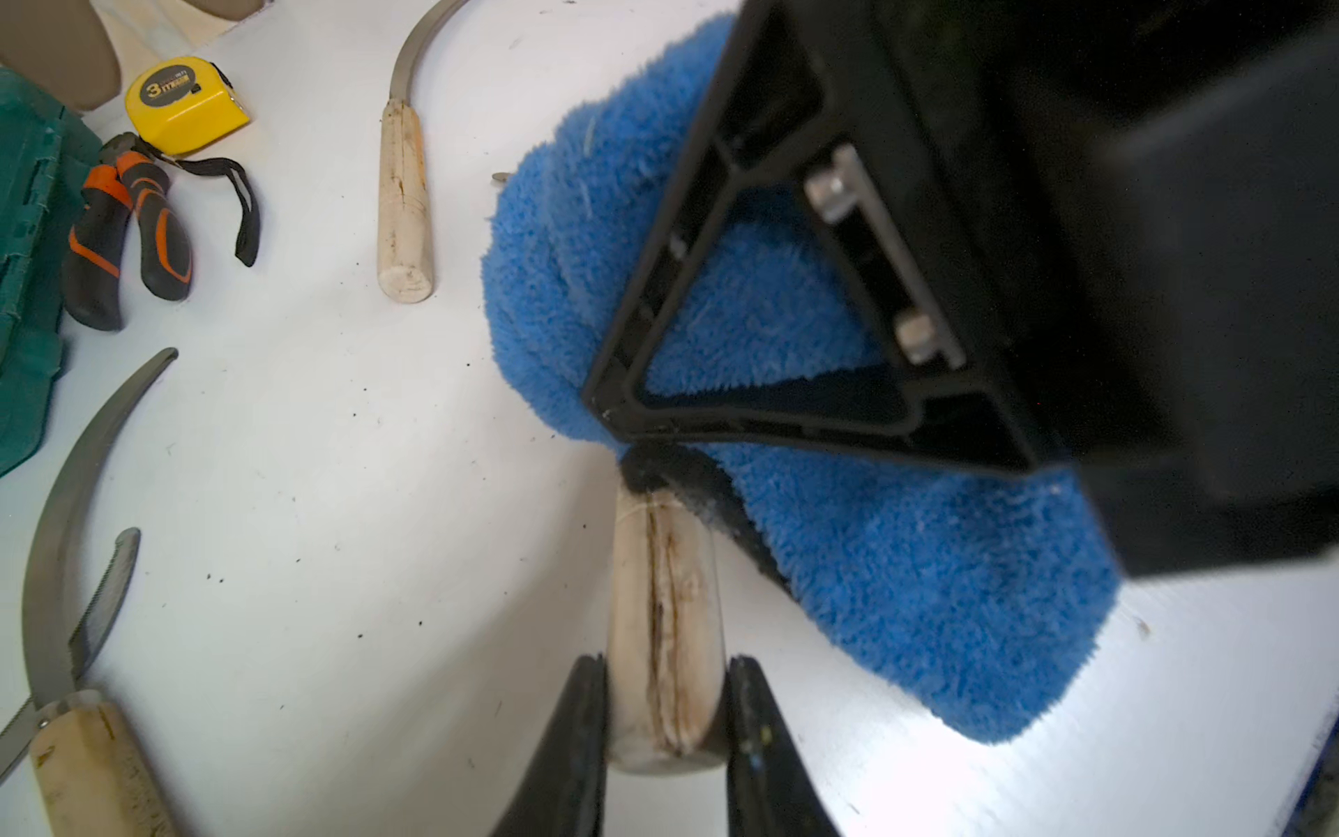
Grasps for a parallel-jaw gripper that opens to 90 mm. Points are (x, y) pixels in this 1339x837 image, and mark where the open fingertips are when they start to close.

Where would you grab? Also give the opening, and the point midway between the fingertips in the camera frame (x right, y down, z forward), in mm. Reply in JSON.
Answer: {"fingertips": [[371, 198], [446, 176]], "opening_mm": 45, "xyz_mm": [-149, -123, 269]}

